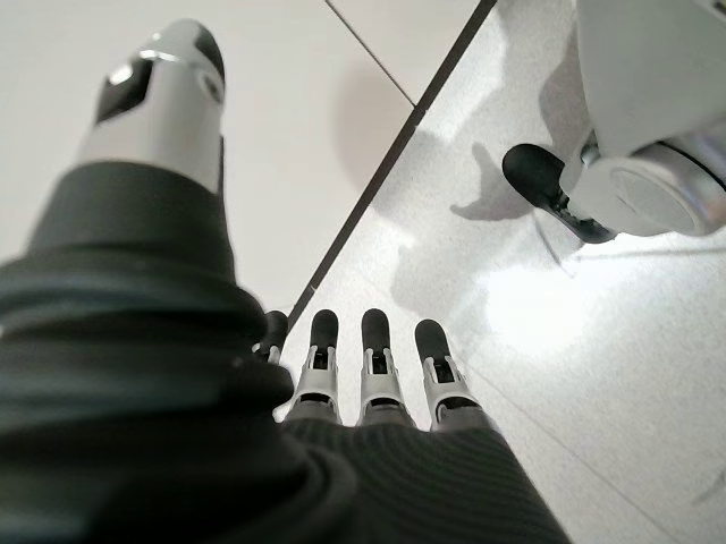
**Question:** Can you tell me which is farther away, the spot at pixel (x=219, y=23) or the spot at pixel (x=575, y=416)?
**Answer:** The spot at pixel (x=575, y=416) is further.

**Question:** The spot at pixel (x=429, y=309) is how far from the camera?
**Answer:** 646 mm, roughly.

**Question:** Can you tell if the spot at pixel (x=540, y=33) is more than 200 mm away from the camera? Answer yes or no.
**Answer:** Yes.

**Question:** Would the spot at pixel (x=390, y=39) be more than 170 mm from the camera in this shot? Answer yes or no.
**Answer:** Yes.

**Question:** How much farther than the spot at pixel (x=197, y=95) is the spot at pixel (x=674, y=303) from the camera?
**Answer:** About 391 mm.

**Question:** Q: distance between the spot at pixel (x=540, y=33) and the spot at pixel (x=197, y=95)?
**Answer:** About 655 mm apart.

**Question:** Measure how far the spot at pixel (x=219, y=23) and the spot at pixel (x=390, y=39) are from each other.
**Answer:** About 230 mm.

